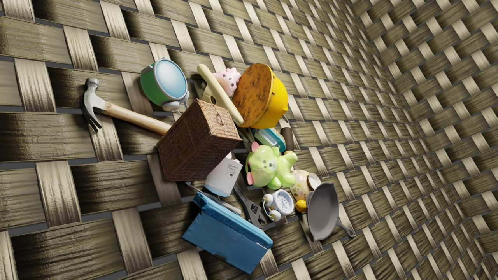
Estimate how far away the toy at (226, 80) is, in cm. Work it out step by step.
Edge pixels: (214, 72), (231, 97)
Actual span across the line of sight ≈ 10.2 cm
Span in the image = sqrt((231 - 214)^2 + (97 - 72)^2) = 30 px
Focal length ≈ 360 px
Distance = focal length * actual span / span in the image = 360 * 10.2 / 30 = 122.4 cm
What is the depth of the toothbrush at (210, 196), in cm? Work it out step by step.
Edge pixels: (185, 182), (241, 213)
Actual span across the line of sight ≈ 17.2 cm
Span in the image = sqrt((241 - 185)^2 + (213 - 182)^2) = 64 px
Distance = focal length * actual span / span in the image = 360 * 17.2 / 64 = 96.8 cm
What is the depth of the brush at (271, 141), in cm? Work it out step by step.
Edge pixels: (252, 130), (285, 144)
Actual span across the line of sight ≈ 12.3 cm
Span in the image = sqrt((285 - 252)^2 + (144 - 130)^2) = 36 px
Distance = focal length * actual span / span in the image = 360 * 12.3 / 36 = 123.0 cm
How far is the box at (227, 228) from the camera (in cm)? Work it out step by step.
Edge pixels: (193, 199), (271, 245)
Actual span across the line of sight ≈ 23.6 cm
Span in the image = sqrt((271 - 193)^2 + (245 - 199)^2) = 91 px
Distance = focal length * actual span / span in the image = 360 * 23.6 / 91 = 93.4 cm
